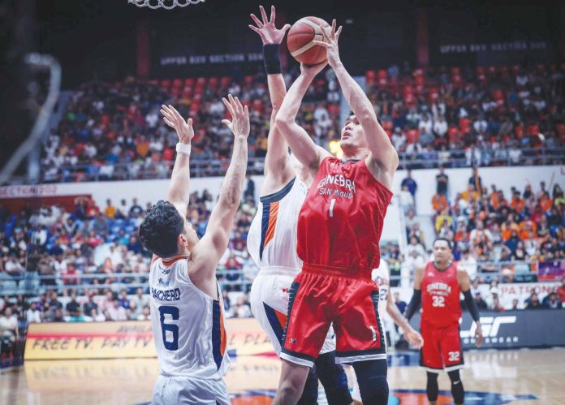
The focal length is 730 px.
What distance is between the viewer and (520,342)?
1416 centimetres

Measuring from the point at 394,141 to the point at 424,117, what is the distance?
1.38 metres

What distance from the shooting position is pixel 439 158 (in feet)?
64.8

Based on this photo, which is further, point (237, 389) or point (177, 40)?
point (177, 40)

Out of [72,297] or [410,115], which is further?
[410,115]

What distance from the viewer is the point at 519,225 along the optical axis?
1744 cm

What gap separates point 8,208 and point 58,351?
543 cm

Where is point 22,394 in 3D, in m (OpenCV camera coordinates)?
(-3.48, 2.57, 9.73)

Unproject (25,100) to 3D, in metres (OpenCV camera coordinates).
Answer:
(-0.74, -0.30, 2.11)

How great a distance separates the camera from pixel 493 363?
12.0 meters

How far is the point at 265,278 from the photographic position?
5125 millimetres

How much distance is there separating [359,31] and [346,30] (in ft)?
1.39

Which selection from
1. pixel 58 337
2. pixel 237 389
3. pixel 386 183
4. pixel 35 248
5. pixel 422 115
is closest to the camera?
pixel 386 183

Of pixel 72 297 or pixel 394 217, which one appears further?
pixel 394 217

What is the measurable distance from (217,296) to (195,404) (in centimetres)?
58

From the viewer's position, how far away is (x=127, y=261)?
56.0 feet

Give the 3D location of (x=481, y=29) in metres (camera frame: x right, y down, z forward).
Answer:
(6.62, -5.74, 24.19)

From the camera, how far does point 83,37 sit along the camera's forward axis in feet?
76.9

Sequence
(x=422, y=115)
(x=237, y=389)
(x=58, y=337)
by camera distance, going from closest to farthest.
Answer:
(x=237, y=389), (x=58, y=337), (x=422, y=115)

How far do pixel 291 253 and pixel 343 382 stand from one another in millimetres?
950

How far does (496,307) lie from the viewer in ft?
47.7

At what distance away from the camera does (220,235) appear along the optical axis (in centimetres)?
393

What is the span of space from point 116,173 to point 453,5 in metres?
12.3
